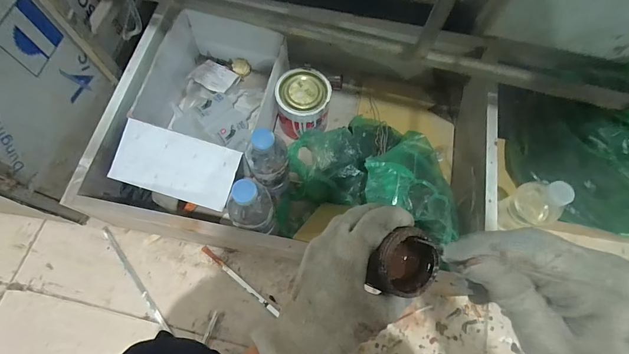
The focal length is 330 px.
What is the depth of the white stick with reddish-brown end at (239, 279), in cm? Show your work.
Endpoints: (202, 246), (278, 315)
True size ≈ 18.2 cm
Size in the image = √((278 - 202)² + (315 - 246)²) = 103 px
Depth = focal length × true size / size in the image = 330 × 18.2 / 103 = 58.3 cm
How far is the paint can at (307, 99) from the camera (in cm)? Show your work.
Endpoints: (297, 68), (297, 139)
True size ≈ 13.4 cm
Size in the image = 139 - 68 = 71 px
Depth = focal length × true size / size in the image = 330 × 13.4 / 71 = 62.3 cm
